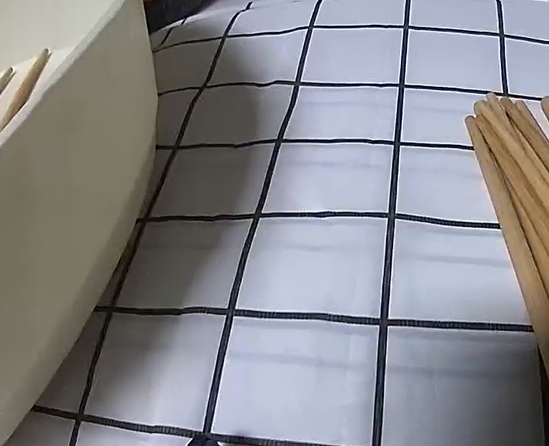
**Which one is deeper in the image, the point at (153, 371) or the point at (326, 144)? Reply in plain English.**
The point at (326, 144).

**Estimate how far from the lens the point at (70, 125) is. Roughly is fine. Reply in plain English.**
Looks like 11 cm.

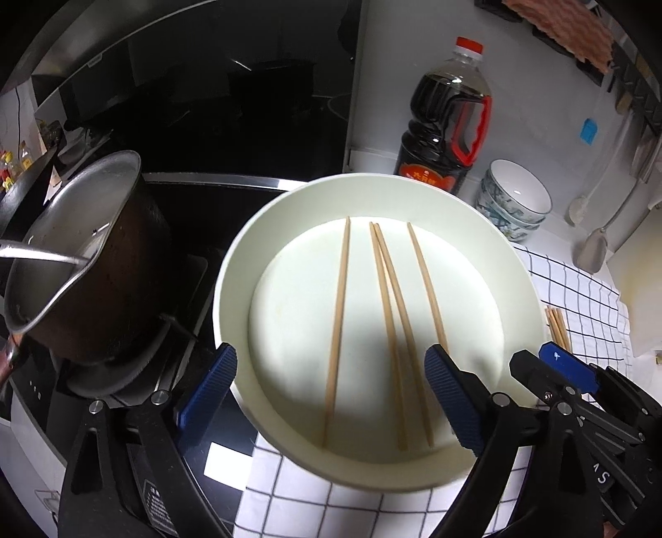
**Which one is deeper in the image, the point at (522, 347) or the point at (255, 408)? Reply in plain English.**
The point at (522, 347).

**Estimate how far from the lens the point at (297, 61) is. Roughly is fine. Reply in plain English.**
Looks like 21 cm.

